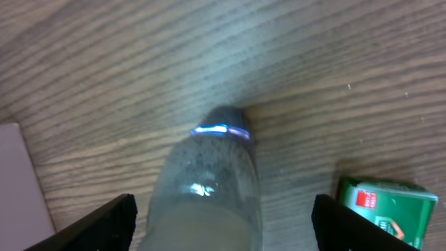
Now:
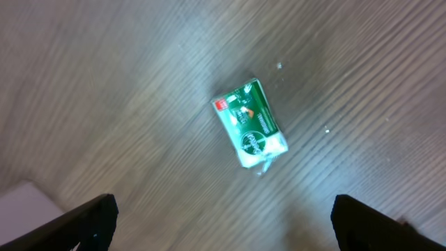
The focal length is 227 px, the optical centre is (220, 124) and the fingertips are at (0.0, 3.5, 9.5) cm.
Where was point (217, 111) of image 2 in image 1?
[354, 206]
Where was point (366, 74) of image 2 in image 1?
out of view
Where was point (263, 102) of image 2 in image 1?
[422, 233]
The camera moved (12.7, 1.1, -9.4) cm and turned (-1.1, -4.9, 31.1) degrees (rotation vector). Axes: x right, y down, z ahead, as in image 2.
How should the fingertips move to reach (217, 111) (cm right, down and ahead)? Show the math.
In image 1: (354, 206)
Lens distortion: small
With the camera's turn undone = (354, 206) rotated by (1.1, 4.9, -31.1) degrees = (404, 115)
Disparity in x = 404 - 217 = 187 px
Pixels from centre = 404 - 220 = 184 px
Depth = (focal length * move right - pixels from centre * move ahead) / disparity = (227 * 12.7 - 184 * (-9.4)) / 187 = (2882.9 - (-1729.6)) / 187 = 4612.5 / 187 = 24.7 cm
Right of the camera = (x - centre x) * depth / focal length = (217 - 220) * 24.7 / 227 = -0.3 cm
Down from the camera = (y - centre y) * depth / focal length = (111 - 124) * 24.7 / 227 = -1.4 cm
Offset = (right, down, depth) - fingertips = (-0.3, -1.4, 24.7) - (0.0, 3.5, 9.5) = (-0.3, -4.9, 15.2) cm
Would the fingertips close on that exact spot? no
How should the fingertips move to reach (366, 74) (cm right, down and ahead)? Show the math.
In image 1: out of view, so can't triangulate
Depth by eye ≈ 25.4 cm
Right of the camera ≈ 16.5 cm
Down from the camera ≈ -5.7 cm
Offset = (right, down, depth) - fingertips = (16.5, -5.7, 25.4) - (0.0, 3.5, 9.5) = (16.5, -9.2, 15.9) cm
Would the fingertips close on that exact spot? no
